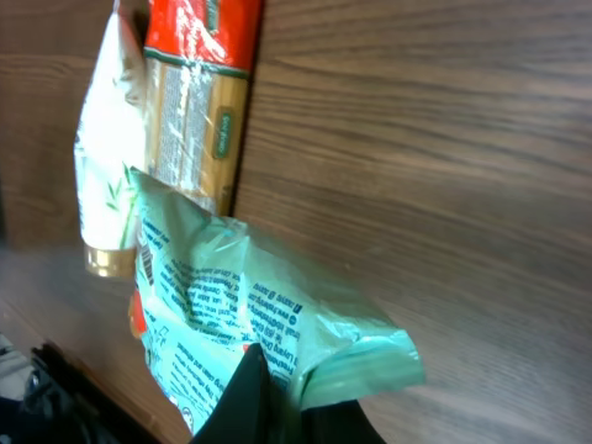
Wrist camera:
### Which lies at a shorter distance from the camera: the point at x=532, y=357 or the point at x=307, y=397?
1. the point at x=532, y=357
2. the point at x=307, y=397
2

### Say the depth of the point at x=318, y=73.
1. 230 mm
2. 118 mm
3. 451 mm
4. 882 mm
1

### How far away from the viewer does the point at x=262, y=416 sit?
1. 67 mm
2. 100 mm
1

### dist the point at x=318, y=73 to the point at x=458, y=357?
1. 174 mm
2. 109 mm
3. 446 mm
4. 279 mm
1

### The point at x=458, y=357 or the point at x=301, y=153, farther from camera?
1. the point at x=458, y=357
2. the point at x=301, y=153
2

